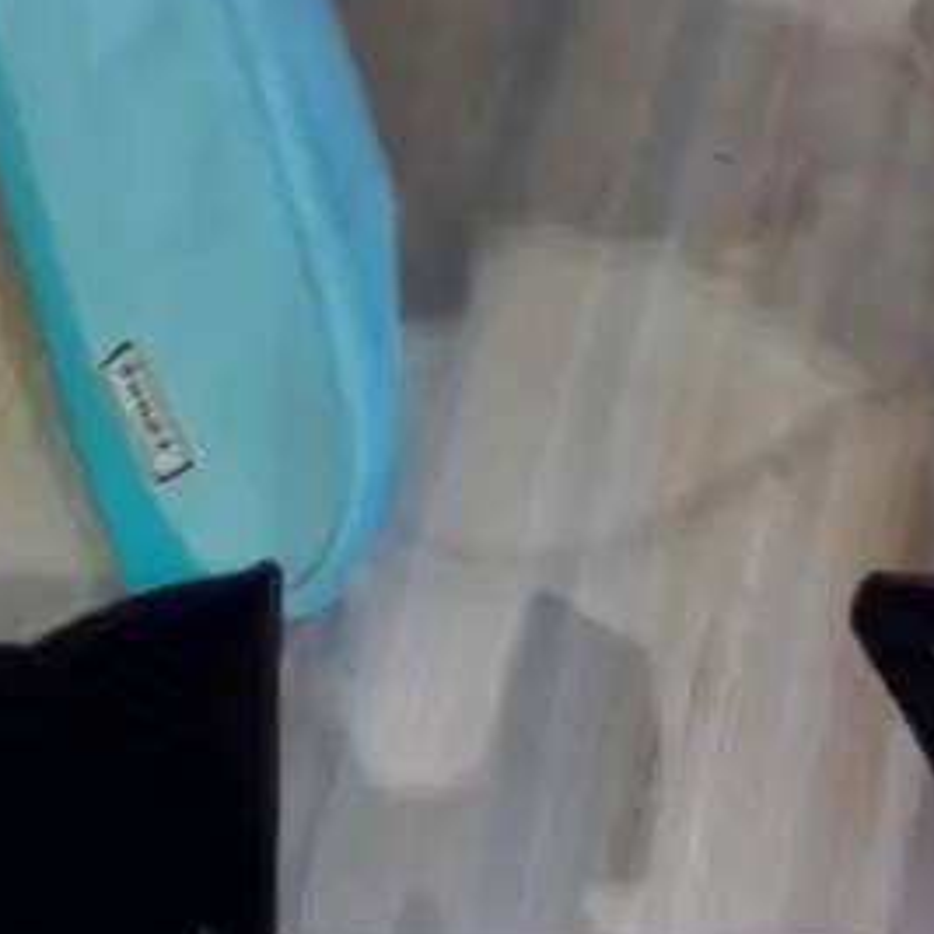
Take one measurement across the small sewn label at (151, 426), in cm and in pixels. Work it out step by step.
Actual size ≈ 3.2 cm
Opposite edges: (113, 352), (178, 476)
Apparent size = √((178 - 113)² + (476 - 352)²) = 140 px
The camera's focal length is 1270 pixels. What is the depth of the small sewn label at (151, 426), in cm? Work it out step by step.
Distance from the camera = focal length · actual size / apparent size = 1270 · 3.2 / 140 = 29.0 cm
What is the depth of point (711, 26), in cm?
39.8
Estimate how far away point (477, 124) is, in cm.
37.5
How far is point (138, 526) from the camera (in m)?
0.307
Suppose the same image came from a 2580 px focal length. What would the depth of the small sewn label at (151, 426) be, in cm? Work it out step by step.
Distance from the camera = focal length · actual size / apparent size = 2580 · 3.2 / 140 = 59.0 cm
